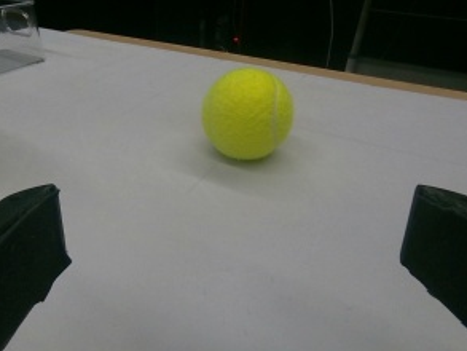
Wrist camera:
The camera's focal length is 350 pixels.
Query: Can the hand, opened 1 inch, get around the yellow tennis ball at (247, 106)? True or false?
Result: false
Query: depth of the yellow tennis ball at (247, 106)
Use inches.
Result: 8.9 inches
